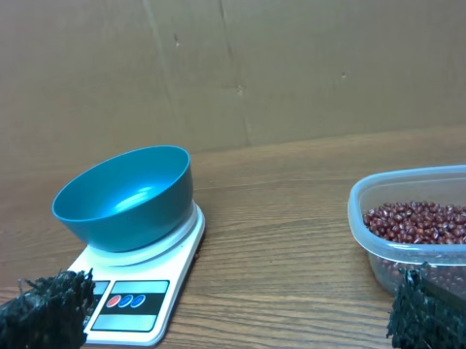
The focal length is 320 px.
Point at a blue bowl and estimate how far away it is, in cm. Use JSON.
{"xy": [130, 222], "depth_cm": 32.0}
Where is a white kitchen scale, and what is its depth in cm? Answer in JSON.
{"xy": [139, 276], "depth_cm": 33.9}
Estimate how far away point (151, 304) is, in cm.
30.7
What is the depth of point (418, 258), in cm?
23.0
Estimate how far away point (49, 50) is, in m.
0.63
